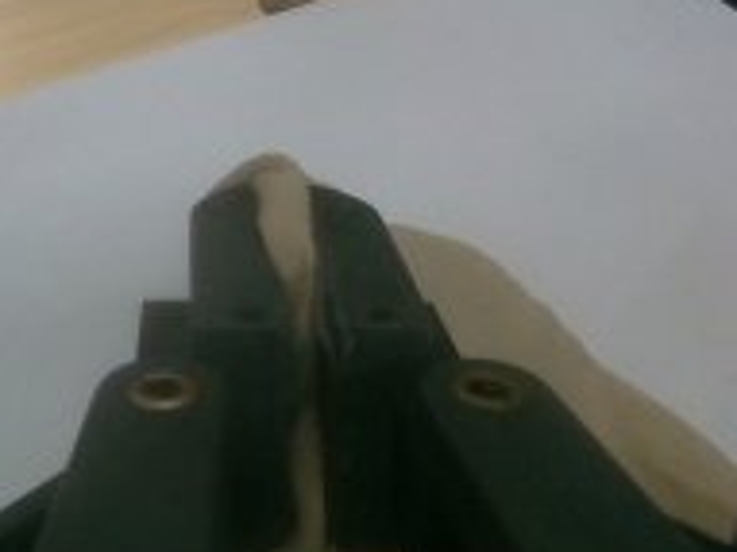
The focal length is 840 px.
the spot at x=156, y=137 camera range (m): 0.325
measured depth of the spot at x=337, y=17 (m): 0.420
farthest of the spot at x=376, y=272 and the spot at x=214, y=137: spot at x=214, y=137
